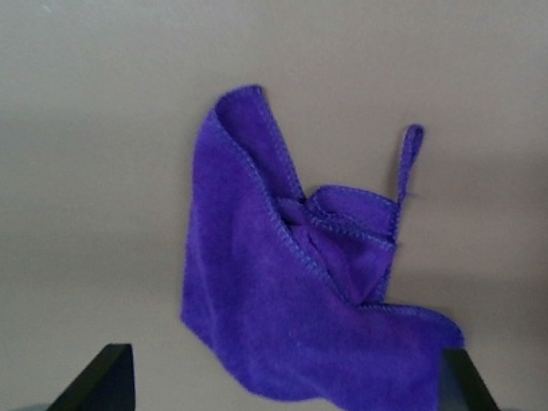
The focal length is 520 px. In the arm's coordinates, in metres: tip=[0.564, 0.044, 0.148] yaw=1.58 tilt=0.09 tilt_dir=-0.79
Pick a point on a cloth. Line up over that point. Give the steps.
Cloth: pixel (288, 267)
Going straight down, the gripper lands at: (320, 230)
Gap right in the picture ≈ -0.018 m
Gap up in the picture ≈ -0.020 m
Picture right, in the arm's axes = (cos(yaw), sin(yaw)) = (cos(1.58), sin(1.58)) = (-0.009, 1.000)
Picture up, in the arm's axes = (-sin(yaw), cos(yaw)) = (-1.000, -0.009)
Move = gap right × picture right + gap up × picture up = -0.018 × (-0.009, 1.000) + (-0.020) × (-1.000, -0.009) = (0.020, -0.018) m
Target = tip + move = (0.564, 0.044) + (0.020, -0.018) = (0.584, 0.026) m
Distance to move = √(0.020² + (-0.018)²) = 0.027 m
Lined up to begin with (within 0.02 m)? 0.027 ≥ 0.02, so no
